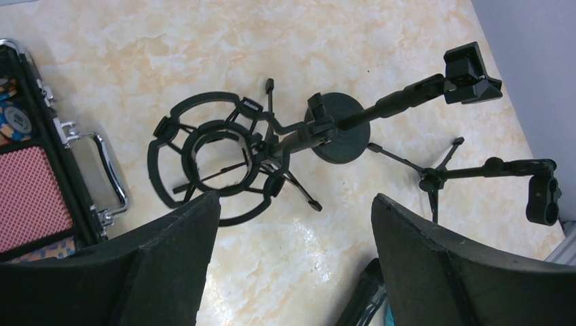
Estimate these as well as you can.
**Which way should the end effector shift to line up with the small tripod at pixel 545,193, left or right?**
Right.

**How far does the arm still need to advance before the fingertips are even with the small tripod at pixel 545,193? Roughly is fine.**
4 in.

